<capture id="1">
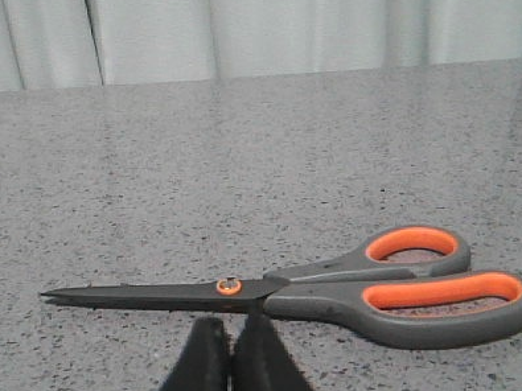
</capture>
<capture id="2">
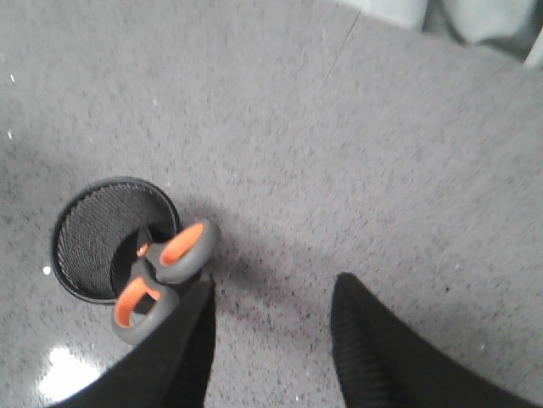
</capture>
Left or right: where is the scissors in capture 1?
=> right
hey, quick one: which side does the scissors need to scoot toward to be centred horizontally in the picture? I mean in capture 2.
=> right
